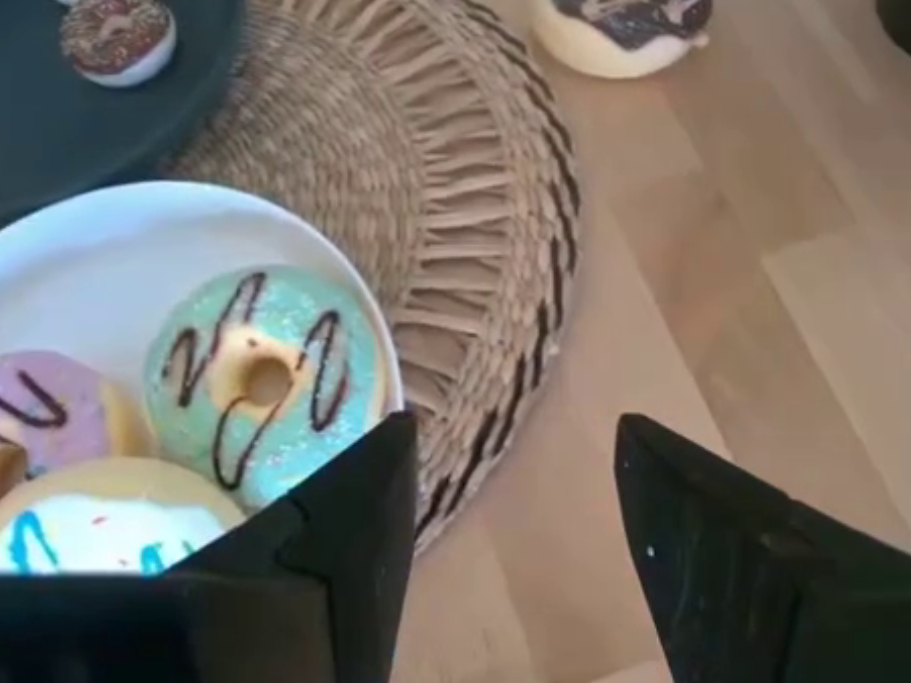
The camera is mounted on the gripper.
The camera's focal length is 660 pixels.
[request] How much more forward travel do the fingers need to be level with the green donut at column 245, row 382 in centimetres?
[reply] 10.3
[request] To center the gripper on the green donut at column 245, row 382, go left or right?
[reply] left
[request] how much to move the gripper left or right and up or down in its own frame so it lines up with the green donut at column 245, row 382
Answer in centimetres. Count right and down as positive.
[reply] (-8.2, 3.3)
